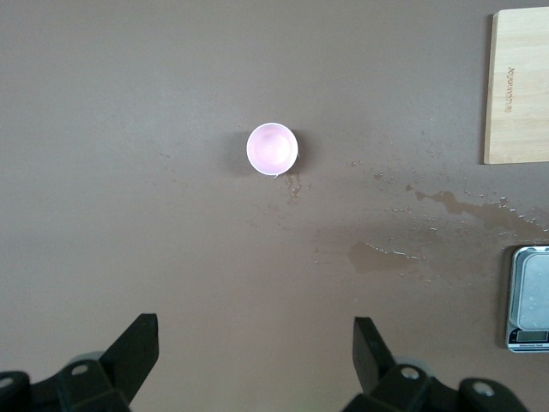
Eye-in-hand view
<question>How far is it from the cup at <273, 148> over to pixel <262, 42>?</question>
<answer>Approximately 7 in</answer>
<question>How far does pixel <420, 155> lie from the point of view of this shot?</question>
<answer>Approximately 22 in</answer>
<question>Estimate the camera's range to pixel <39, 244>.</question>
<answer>Approximately 24 in</answer>
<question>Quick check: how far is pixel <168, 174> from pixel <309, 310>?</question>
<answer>Approximately 14 in</answer>
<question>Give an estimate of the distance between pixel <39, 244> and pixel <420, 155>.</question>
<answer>Approximately 28 in</answer>
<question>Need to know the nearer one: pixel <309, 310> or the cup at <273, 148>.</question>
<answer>The cup at <273, 148></answer>
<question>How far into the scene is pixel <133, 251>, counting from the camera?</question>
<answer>Approximately 24 in</answer>
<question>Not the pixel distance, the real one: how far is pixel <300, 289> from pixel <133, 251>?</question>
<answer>Approximately 12 in</answer>
